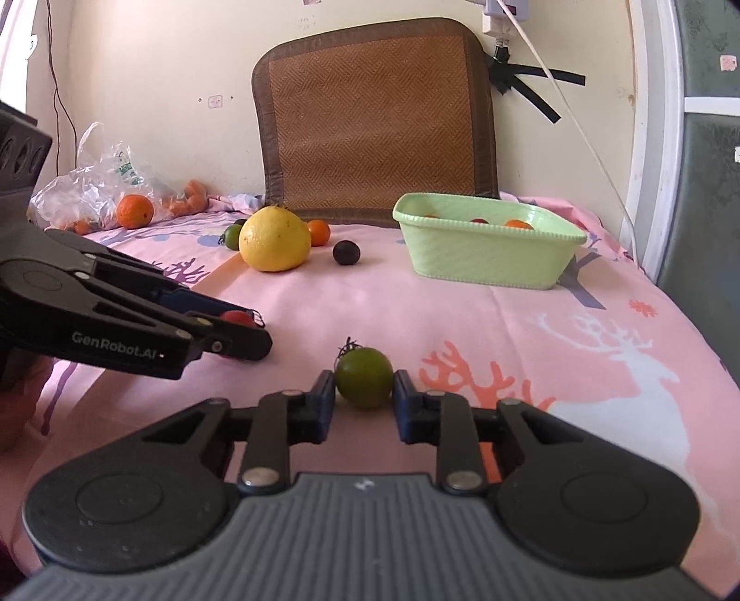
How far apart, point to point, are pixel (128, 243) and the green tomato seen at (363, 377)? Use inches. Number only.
17.0
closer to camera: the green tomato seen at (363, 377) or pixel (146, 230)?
green tomato seen at (363, 377)
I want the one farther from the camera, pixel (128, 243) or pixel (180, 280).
pixel (128, 243)
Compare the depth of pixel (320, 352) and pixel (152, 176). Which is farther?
pixel (152, 176)
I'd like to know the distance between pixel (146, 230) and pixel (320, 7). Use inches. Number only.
18.5
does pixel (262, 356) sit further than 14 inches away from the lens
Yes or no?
no
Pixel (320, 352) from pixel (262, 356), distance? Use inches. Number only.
1.3
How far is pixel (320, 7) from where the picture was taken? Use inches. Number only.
16.6
